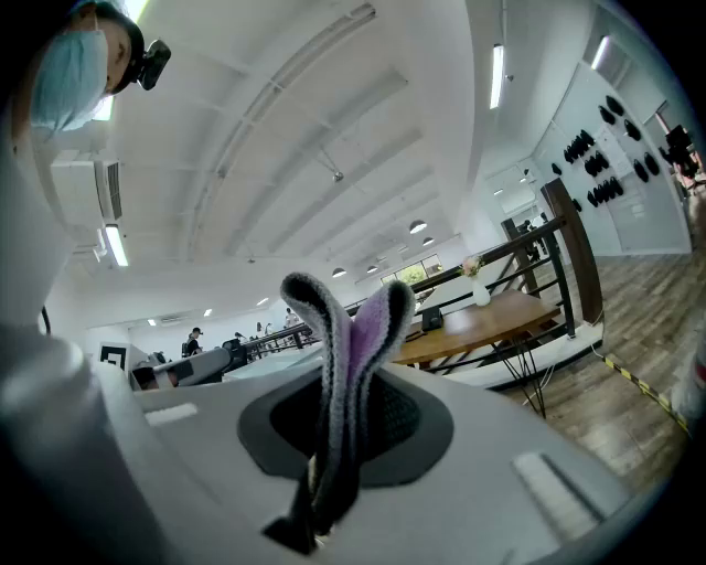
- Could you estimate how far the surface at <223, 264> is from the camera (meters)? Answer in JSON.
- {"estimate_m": 5.21}
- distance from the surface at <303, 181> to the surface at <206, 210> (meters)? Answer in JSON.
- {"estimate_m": 2.43}
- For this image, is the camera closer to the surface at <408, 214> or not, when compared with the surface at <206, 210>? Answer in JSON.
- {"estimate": false}
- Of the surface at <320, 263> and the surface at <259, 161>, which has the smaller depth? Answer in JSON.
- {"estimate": "surface at <259, 161>"}
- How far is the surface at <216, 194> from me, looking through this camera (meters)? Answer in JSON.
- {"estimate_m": 2.77}
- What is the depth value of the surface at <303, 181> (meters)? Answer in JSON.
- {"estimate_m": 3.80}
